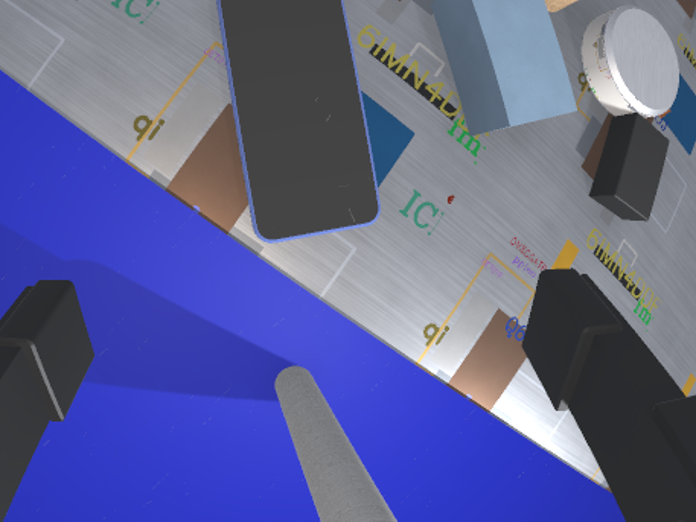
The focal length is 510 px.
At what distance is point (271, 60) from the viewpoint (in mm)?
269

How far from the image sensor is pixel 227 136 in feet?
0.91

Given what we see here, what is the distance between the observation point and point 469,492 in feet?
4.27

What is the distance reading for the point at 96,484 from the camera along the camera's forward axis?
41.06 inches

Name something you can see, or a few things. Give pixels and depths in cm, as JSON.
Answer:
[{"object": "phone", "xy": [297, 107], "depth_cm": 27.6}, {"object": "block", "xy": [503, 50], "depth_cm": 26.2}, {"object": "box", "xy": [629, 168], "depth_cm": 31.6}, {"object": "can", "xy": [629, 63], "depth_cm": 30.3}]

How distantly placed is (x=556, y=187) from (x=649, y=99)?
0.10 m

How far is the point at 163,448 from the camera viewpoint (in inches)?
42.38

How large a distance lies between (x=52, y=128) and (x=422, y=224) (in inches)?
37.98

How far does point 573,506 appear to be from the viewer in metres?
1.42

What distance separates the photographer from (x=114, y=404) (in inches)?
40.85

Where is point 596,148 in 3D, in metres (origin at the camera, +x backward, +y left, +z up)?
(-0.341, -0.187, 0.081)

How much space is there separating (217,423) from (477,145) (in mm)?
985

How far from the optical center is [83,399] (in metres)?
1.02

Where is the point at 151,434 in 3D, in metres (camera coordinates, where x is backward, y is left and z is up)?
(-1.066, 0.448, -0.408)

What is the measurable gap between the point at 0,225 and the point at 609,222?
1124mm
